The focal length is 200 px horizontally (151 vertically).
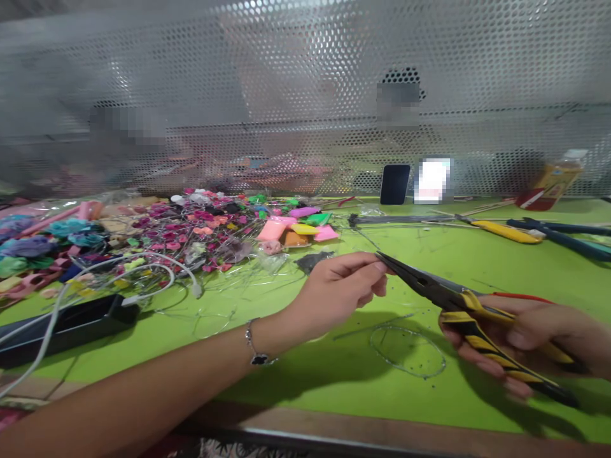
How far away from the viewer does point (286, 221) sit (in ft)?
1.615

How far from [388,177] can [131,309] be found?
65.1 cm

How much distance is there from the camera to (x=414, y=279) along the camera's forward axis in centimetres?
18.5

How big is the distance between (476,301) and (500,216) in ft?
1.509

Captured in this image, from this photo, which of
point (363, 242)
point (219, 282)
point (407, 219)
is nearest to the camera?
point (219, 282)

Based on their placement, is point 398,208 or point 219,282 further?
point 398,208

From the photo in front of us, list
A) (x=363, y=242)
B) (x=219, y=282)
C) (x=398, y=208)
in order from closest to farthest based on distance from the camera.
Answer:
(x=219, y=282), (x=363, y=242), (x=398, y=208)

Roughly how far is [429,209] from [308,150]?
0.748 metres

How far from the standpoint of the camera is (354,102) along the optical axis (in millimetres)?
896

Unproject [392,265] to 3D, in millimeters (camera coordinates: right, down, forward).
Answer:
(89, 50, 196)

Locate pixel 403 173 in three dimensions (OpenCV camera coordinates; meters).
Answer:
(0.267, -0.202, 0.523)

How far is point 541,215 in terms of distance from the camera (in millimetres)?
447

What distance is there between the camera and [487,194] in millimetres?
567

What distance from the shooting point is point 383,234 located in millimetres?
451

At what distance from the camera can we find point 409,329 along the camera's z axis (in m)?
0.248

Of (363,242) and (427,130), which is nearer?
(363,242)

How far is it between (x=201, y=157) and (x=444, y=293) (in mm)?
1063

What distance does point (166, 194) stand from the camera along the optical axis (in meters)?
0.769

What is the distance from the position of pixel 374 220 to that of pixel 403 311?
0.304 meters

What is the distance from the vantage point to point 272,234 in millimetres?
463

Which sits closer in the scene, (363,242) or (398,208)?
(363,242)

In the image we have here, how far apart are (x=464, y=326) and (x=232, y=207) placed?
48.3 cm

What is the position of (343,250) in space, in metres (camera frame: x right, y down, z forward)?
(0.079, 0.060, 0.413)
